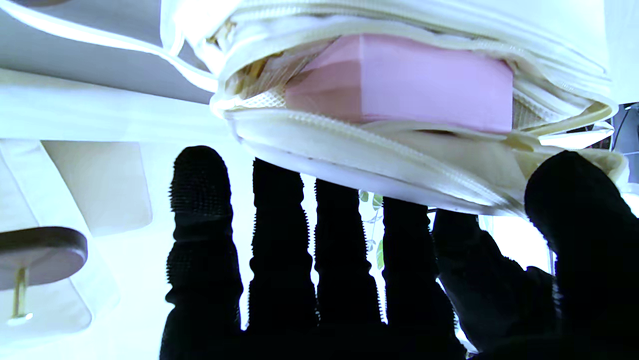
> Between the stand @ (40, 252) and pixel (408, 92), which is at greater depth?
The stand @ (40, 252)
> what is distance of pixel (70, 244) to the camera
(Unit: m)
About 0.167 m
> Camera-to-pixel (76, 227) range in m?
About 0.310 m
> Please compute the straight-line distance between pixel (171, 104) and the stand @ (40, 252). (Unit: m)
About 0.292 m
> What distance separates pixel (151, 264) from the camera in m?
About 0.355 m
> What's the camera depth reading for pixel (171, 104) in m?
About 0.401 m
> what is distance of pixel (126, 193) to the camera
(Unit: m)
About 0.349 m
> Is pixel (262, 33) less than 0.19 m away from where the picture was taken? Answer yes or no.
Yes
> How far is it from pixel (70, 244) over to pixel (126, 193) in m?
About 0.207 m
